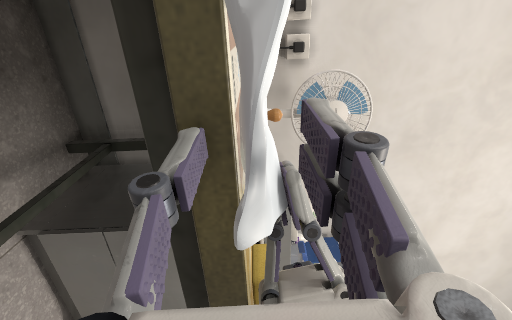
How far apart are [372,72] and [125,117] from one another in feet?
3.379

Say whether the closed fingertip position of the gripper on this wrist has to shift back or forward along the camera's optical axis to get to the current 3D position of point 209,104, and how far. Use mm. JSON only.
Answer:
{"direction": "forward", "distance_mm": 24}

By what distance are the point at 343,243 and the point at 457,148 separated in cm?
140.8

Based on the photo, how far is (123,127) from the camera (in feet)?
3.667

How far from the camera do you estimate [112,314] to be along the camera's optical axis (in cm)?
5.0

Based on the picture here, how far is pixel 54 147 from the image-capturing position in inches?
38.11

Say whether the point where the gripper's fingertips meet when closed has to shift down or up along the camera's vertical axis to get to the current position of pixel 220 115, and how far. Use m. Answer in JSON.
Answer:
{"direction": "up", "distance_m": 0.024}

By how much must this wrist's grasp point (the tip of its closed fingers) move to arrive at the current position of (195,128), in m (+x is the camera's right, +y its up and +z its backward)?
(-0.031, 0.014, -0.006)

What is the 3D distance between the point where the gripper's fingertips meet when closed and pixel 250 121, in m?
0.023

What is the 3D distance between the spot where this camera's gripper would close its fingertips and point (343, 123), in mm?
46

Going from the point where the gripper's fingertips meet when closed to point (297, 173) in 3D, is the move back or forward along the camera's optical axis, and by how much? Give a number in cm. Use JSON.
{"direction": "forward", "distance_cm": 6.2}

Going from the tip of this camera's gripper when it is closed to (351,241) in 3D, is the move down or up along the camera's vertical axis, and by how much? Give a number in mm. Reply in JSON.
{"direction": "down", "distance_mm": 29}

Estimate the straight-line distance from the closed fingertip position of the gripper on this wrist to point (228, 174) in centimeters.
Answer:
5.0

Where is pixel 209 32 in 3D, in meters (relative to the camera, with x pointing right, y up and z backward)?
(-0.025, 0.067, -0.137)

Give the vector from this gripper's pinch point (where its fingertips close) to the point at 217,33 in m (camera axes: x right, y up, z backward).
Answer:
(-0.019, 0.064, -0.007)

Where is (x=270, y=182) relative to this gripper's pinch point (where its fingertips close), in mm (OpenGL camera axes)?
(11, -18, -53)

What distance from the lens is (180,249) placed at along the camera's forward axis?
0.259 m

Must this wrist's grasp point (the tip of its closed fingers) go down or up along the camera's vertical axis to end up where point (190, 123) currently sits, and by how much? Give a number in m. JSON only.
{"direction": "up", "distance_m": 0.020}

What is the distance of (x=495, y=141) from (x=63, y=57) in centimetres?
184.1

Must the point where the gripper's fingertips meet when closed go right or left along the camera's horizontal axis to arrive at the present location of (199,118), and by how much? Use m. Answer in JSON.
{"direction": "left", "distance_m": 0.033}
